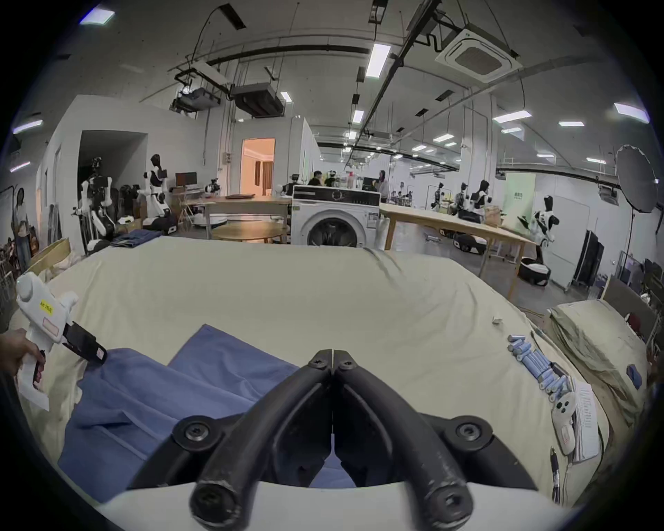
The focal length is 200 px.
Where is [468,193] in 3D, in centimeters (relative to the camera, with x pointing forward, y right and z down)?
(458.3, 397.4, -210.0)

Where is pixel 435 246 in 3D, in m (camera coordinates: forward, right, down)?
(3.641, 2.120, -0.392)

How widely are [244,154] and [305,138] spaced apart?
2103 millimetres

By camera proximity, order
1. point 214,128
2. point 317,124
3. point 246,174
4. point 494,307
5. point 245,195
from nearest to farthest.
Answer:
point 494,307, point 245,195, point 214,128, point 246,174, point 317,124

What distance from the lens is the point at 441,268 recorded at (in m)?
0.77

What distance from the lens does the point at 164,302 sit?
370 mm

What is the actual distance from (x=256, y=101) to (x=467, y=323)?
594.6 cm

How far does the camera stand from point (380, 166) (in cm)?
674.4

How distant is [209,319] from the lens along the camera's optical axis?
35.5cm

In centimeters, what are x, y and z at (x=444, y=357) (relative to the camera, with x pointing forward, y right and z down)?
(31.3, 21.7, 17.8)

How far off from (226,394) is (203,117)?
7.02 m

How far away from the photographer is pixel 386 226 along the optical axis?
1.35 m

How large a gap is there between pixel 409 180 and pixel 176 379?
26.199 ft

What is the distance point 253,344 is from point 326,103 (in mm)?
8640

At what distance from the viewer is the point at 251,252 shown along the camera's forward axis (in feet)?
2.53

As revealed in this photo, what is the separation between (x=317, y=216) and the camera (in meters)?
1.26

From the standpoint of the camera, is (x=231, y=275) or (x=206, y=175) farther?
(x=206, y=175)

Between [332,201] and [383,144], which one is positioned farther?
[383,144]

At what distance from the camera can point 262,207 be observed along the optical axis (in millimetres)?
1359

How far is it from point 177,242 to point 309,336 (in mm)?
917

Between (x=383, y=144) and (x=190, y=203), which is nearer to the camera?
(x=190, y=203)

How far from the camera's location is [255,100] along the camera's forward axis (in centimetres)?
364.3

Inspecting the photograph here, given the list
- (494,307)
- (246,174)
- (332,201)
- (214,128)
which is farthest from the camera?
(246,174)
